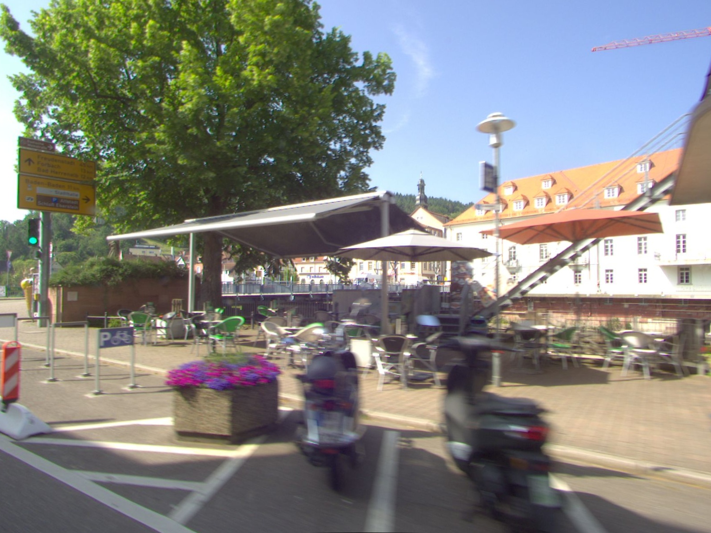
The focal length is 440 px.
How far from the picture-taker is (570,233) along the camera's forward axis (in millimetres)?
9903

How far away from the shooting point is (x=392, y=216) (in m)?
10.5

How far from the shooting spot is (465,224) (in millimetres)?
68167

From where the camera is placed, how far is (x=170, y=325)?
1155cm

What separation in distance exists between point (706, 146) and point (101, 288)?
1727cm

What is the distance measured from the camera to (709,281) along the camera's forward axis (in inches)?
1817

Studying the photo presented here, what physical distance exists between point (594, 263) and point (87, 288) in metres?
55.5

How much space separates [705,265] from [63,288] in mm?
57189

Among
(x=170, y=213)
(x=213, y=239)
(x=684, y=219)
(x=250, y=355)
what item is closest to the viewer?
(x=250, y=355)

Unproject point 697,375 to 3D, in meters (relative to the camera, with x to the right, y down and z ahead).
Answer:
(6.14, 1.88, 7.68)

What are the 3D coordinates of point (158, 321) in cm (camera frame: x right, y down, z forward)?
(-558, 152, 1247)

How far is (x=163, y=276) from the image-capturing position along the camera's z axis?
1766 centimetres

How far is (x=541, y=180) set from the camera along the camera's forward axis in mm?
64172

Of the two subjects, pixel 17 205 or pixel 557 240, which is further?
pixel 17 205

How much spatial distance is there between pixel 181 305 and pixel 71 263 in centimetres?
462

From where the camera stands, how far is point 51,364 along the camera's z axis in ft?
22.5

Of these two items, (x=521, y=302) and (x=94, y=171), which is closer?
(x=521, y=302)

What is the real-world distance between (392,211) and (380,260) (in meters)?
1.62

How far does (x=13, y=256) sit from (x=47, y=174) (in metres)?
25.2

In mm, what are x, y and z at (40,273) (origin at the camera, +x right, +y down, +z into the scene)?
(-11365, 266, 15972)

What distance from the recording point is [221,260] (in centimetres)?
1641

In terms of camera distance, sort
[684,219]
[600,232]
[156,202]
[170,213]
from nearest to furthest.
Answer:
[600,232] → [156,202] → [170,213] → [684,219]
